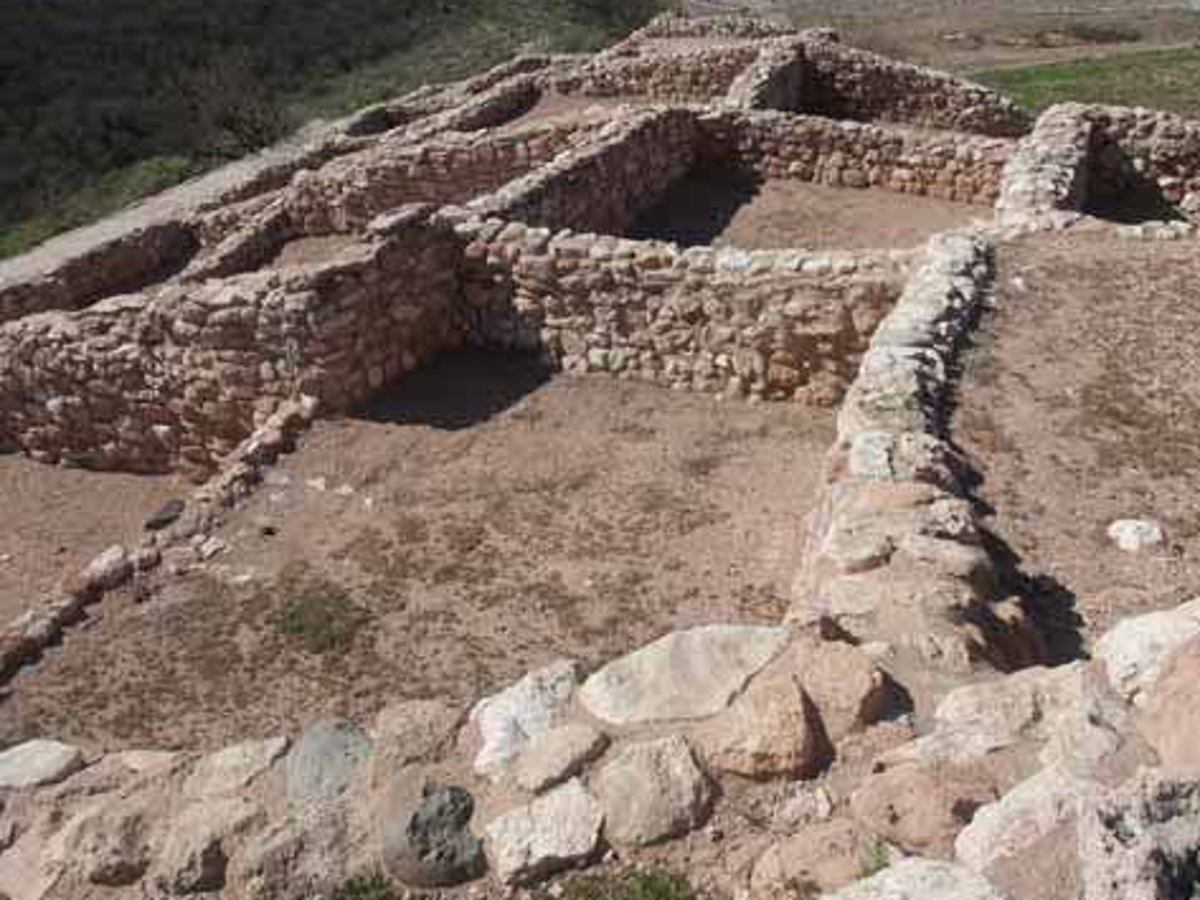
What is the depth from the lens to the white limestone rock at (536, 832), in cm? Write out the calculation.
Edge pixels: (488, 866), (604, 811)
True size across the view ~ 34.5 cm
Apparent size = sqrt((604 - 488)**2 + (866 - 811)**2) = 128 px
Focal length ~ 1140 px
Depth = focal length * true size / apparent size = 1140 * 34.5 / 128 = 307.3 cm
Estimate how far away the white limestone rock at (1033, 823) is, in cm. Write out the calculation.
Edge pixels: (957, 860), (1082, 777)
True size across the view ~ 33.5 cm
Apparent size = sqrt((1082 - 957)**2 + (860 - 777)**2) = 150 px
Depth = focal length * true size / apparent size = 1140 * 33.5 / 150 = 254.6 cm
